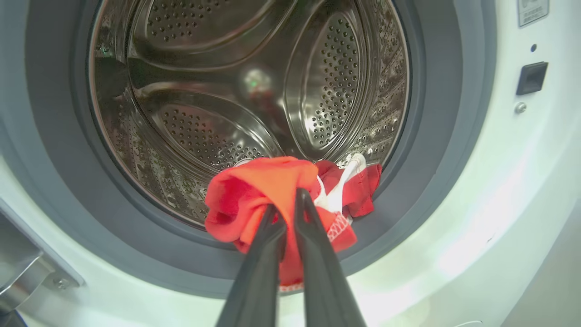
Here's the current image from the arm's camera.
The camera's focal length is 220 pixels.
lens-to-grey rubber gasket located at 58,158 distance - 13.8 centimeters
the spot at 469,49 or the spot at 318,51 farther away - the spot at 318,51
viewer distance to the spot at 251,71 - 44.7 centimeters
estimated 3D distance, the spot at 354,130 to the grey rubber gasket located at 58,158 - 49.5 centimeters
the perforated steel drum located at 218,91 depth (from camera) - 46.0 centimeters
